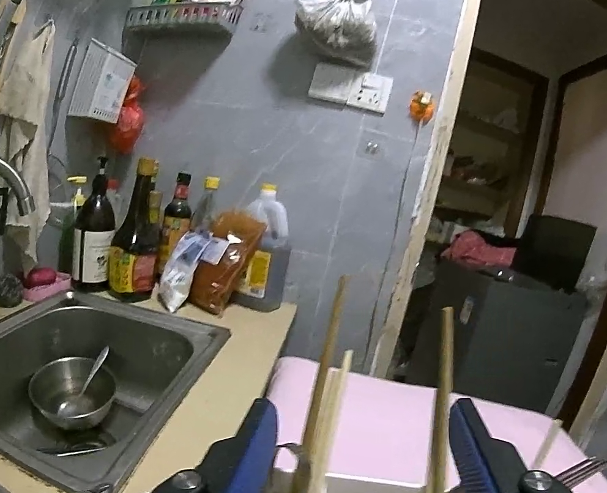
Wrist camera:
> Which would the camera see as farther away: the surface at (401, 350) or the pink mat at pixel (394, 419)? Tell me briefly.
I think the surface at (401, 350).
> What's the spatial distance between the pink mat at pixel (394, 419) and the open doorway at pixel (541, 241)? Answer in millimetres. Tell me briefly.
I get 1421 millimetres.
> how far the surface at (192, 492) from the steel sink at pixel (162, 345)
Answer in millimetres. Tell me briefly.
It comes to 587 millimetres.
> Compute the depth of the open doorway at pixel (541, 241) in camera coordinates. Answer in millimetres. Tell me briefly.
About 1454 millimetres.
> For my depth test, please say which of the steel sink at pixel (162, 345) and the surface at (201, 284) is the farther object. Tell me briefly.
The surface at (201, 284) lies farther out.
